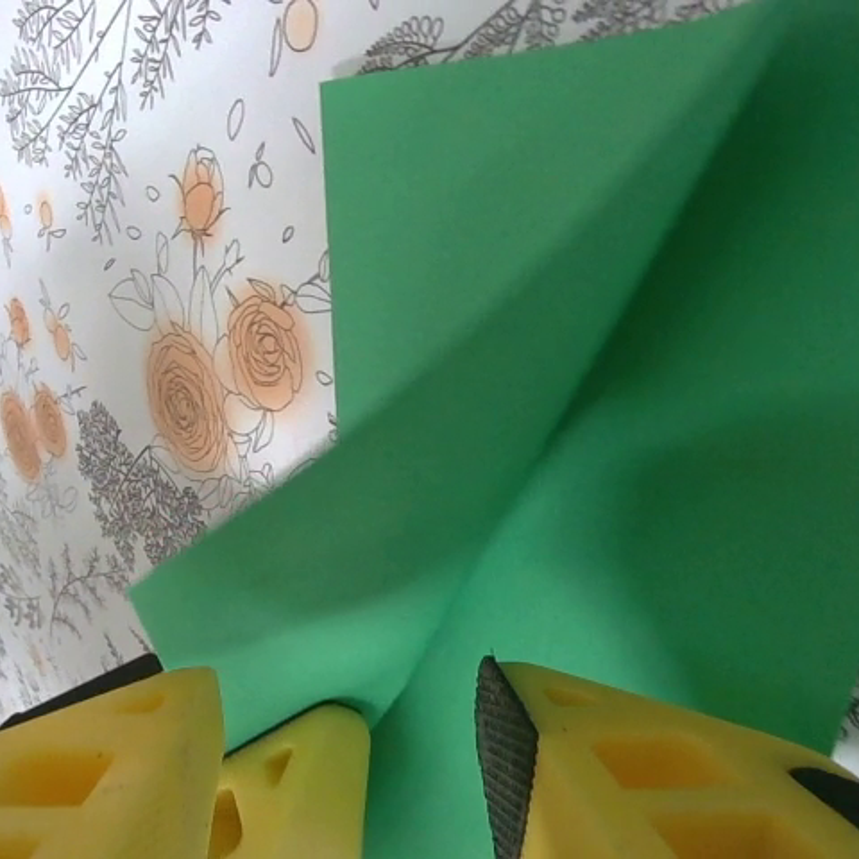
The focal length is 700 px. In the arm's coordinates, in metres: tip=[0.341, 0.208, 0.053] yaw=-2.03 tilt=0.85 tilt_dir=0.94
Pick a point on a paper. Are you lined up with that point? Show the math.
Paper: at (684, 550)
Going straight down, the gripper lands at: (517, 593)
Offset right in the picture ≈ 0.024 m
Offset up in the picture ≈ 0.016 m
Picture right, in the arm's axes = (cos(yaw), sin(yaw)) = (cos(-2.03), sin(-2.03)) = (-0.443, -0.896)
Picture up, in the arm's axes = (-sin(yaw), cos(yaw)) = (0.896, -0.443)
Move = offset right · picture right + offset up · picture up = 0.024 · (-0.443, -0.896) + 0.016 · (0.896, -0.443) = (0.004, -0.029) m
Target = tip + move = (0.341, 0.208) + (0.004, -0.029) = (0.345, 0.179) m
Distance to move = √(0.004² + (-0.029)²) = 0.029 m
Lined up (within 0.02 m)? 0.029 ≥ 0.02, so no
